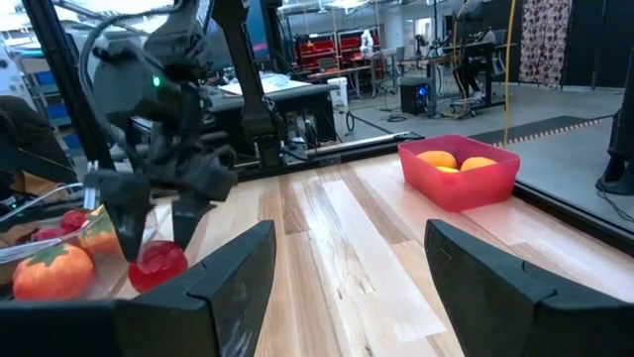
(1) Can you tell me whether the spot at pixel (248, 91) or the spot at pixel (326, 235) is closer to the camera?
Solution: spot at pixel (326, 235)
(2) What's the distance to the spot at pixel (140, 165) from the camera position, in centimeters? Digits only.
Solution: 37
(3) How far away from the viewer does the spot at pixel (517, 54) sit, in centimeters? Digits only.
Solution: 532
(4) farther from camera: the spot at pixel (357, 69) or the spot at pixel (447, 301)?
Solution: spot at pixel (357, 69)
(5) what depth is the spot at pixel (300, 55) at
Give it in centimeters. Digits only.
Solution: 493
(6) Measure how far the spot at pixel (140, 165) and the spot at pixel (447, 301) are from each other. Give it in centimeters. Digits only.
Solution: 38
